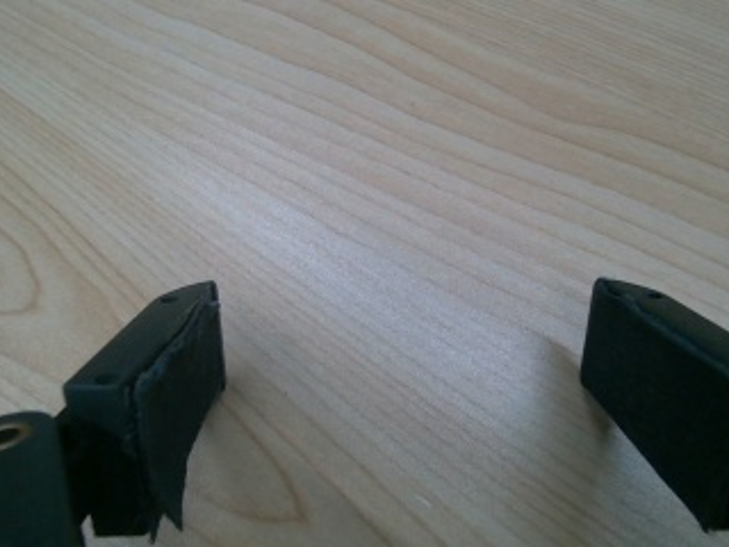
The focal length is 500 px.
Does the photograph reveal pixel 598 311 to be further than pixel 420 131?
No

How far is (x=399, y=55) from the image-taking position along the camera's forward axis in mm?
157

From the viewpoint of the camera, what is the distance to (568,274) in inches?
4.70

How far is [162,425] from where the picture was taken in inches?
2.57

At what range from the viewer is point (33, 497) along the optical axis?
0.159 ft

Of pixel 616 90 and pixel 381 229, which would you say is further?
pixel 616 90

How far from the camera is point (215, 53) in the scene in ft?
0.515

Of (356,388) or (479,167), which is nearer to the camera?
(356,388)

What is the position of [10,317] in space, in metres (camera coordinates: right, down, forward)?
(-0.082, 0.010, 0.112)

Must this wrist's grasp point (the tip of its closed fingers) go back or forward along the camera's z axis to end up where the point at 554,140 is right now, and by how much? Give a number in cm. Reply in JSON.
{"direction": "forward", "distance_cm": 2.8}

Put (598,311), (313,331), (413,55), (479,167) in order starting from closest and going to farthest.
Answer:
(598,311) → (313,331) → (479,167) → (413,55)

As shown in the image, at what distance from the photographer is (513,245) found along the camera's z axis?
0.404ft

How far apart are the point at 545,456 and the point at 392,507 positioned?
0.032 m

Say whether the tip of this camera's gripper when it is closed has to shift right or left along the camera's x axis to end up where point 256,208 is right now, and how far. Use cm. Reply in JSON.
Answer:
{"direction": "left", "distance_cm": 3.6}

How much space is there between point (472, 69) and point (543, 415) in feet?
0.350

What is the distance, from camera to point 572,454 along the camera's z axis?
99 millimetres

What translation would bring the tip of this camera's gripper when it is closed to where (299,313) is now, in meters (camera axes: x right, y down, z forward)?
(-0.023, 0.001, 0.001)

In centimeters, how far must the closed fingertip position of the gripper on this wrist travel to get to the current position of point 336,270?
1.9

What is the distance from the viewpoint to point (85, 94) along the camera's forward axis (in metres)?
0.148

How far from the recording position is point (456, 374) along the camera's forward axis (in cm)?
10.7

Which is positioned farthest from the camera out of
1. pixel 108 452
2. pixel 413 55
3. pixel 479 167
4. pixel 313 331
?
pixel 413 55

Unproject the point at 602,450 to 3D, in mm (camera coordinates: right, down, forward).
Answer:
(48, 36, 100)

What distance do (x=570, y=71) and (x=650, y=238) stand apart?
62mm

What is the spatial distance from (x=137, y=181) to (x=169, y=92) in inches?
1.35

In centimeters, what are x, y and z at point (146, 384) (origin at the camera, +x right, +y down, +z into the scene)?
(-2.7, 1.4, 6.1)

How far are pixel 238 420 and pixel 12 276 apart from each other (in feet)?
0.221

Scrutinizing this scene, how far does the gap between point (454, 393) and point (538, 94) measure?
0.318 ft
